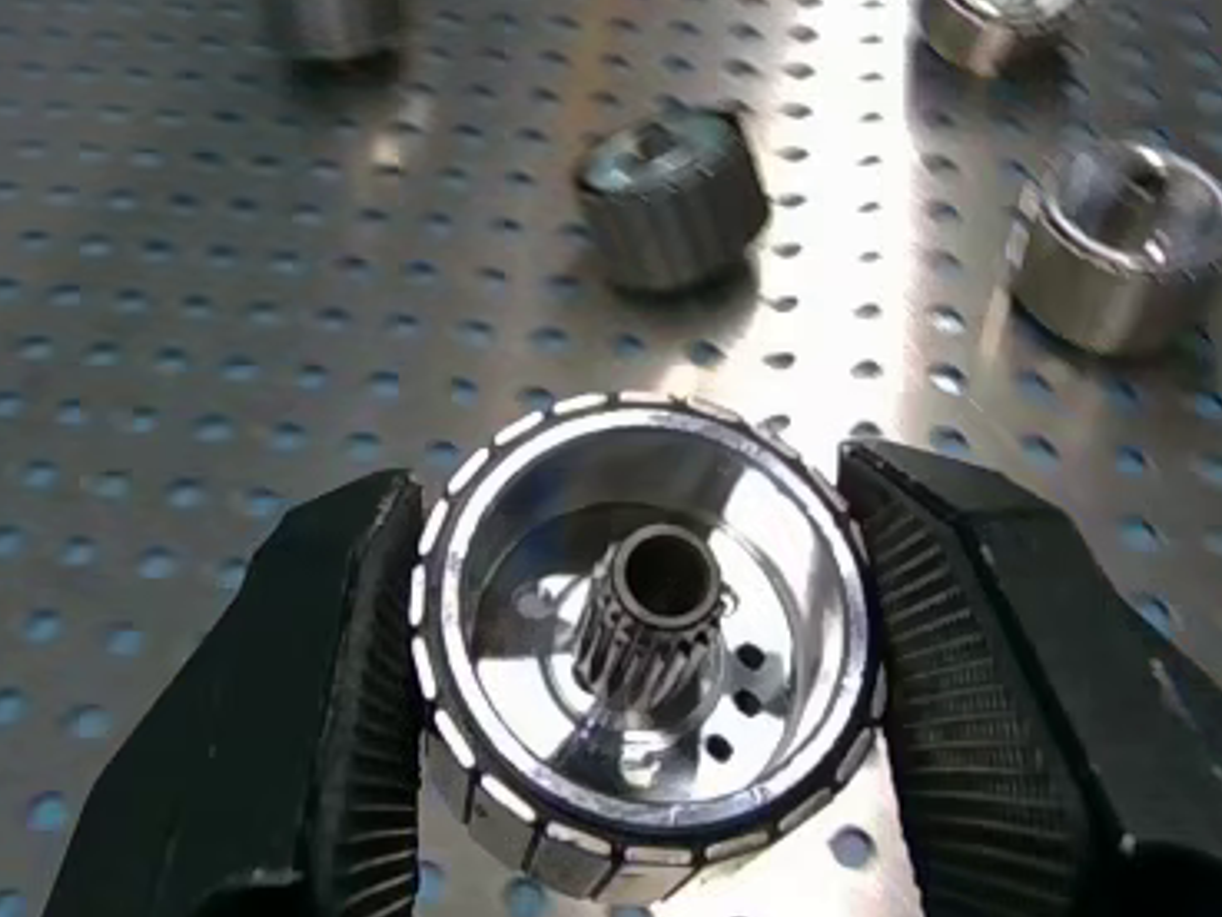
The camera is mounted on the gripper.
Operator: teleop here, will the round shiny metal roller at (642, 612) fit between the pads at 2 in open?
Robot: yes
